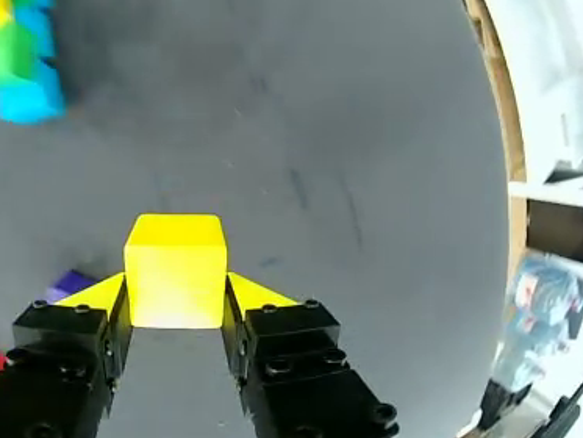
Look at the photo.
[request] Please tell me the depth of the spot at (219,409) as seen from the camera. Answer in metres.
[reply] 0.231
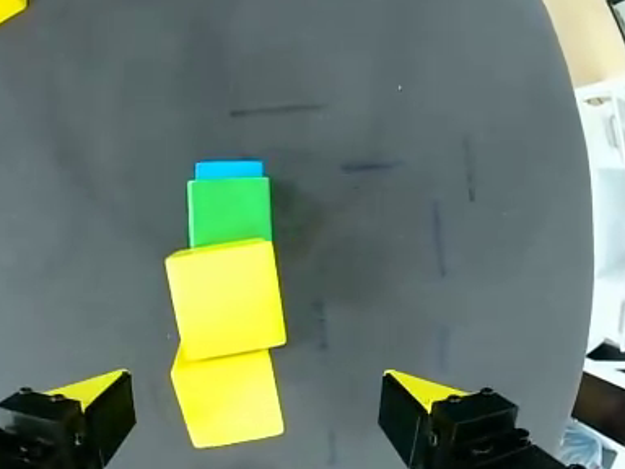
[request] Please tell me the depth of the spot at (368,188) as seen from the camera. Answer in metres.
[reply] 0.193
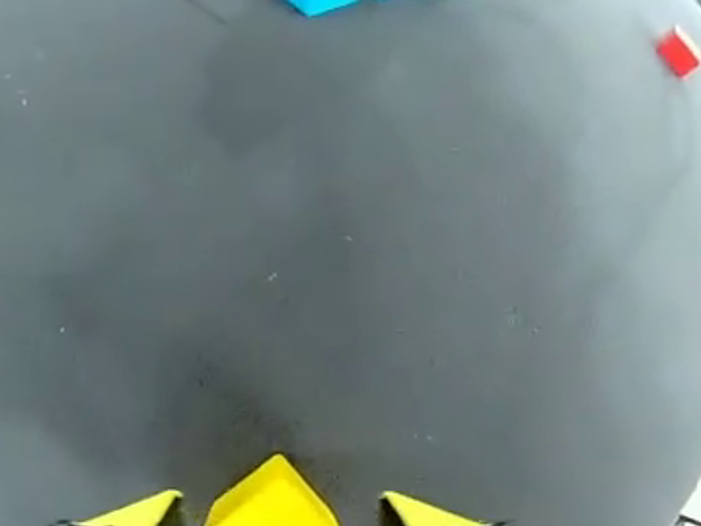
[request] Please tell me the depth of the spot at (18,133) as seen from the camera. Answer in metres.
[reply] 0.123
